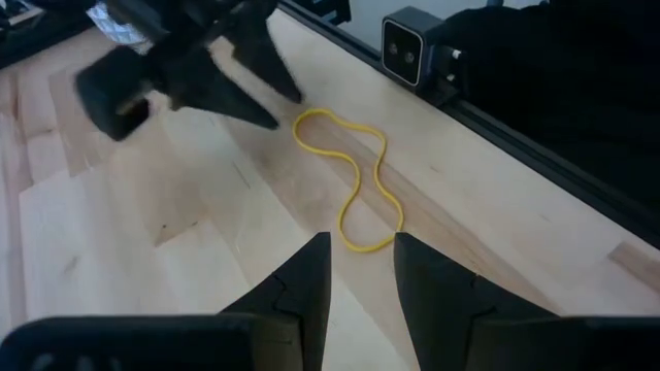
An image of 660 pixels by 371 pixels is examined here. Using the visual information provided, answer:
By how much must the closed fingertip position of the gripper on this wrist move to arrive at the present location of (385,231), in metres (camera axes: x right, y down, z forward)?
(0.022, 0.007, 0.098)

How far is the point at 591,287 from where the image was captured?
16.9 centimetres

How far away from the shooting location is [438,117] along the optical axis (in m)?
0.255

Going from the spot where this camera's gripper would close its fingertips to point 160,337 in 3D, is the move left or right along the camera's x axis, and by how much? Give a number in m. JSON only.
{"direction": "left", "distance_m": 0.028}

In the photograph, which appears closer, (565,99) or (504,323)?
(504,323)

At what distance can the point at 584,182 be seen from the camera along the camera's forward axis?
0.202 metres

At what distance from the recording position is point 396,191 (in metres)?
0.223

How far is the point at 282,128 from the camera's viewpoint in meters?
0.279

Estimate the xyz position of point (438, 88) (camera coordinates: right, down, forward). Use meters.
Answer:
(0.083, -0.079, 0.261)

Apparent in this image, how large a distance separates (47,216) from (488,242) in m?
0.328

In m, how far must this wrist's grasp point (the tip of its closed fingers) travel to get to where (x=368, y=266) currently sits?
0.091

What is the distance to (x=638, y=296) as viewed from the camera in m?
0.163

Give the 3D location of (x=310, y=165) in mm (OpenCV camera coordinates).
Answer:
(-16, -17, 249)

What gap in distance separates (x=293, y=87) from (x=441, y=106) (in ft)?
0.384

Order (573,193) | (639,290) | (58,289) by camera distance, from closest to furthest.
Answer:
1. (639,290)
2. (573,193)
3. (58,289)

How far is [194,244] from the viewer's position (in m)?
0.226

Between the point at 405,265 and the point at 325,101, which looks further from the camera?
the point at 325,101

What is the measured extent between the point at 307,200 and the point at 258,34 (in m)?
0.128

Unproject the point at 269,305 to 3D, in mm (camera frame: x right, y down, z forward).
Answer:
(-12, 21, 61)

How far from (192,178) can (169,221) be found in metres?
0.039

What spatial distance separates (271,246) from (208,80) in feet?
0.385

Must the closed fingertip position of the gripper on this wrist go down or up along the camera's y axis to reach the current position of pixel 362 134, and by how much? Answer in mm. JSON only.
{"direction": "up", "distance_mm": 61}

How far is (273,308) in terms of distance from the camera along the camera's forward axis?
0.196 ft

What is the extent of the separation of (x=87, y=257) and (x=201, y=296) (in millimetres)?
102

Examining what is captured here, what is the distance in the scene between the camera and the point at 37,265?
24.0 centimetres

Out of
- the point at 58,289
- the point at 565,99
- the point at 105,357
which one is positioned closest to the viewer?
the point at 105,357

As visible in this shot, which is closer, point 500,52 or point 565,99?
point 565,99
